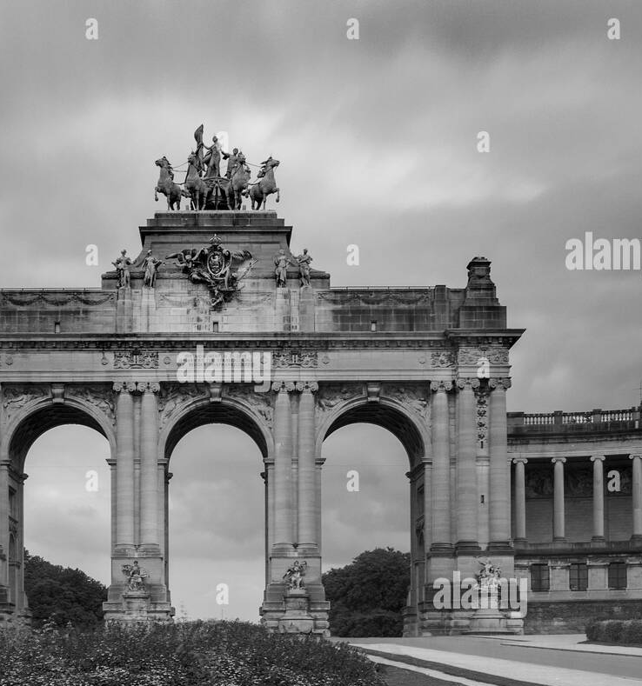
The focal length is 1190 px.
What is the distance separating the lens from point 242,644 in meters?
25.3

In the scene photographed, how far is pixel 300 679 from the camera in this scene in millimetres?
23545

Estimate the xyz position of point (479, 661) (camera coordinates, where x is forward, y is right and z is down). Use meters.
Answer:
(51.41, 6.85, 13.80)

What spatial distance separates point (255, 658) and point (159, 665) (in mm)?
2092

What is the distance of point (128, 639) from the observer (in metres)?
24.6

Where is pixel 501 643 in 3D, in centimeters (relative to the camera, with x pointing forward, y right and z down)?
(7115, 1075, 1803)

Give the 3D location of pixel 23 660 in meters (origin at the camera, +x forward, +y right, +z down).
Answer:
(24.29, -6.24, 6.69)

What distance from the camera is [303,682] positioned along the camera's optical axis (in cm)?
2347

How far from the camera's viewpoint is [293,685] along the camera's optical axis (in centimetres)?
2313

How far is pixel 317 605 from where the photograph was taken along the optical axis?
7714cm

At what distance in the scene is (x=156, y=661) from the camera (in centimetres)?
2345

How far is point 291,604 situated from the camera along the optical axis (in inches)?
2922

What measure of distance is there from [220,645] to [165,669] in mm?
2290

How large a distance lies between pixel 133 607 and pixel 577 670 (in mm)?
37407

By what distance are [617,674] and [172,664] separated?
23.8m

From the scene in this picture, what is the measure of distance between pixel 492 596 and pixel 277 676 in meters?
58.6

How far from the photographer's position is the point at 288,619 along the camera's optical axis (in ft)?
243
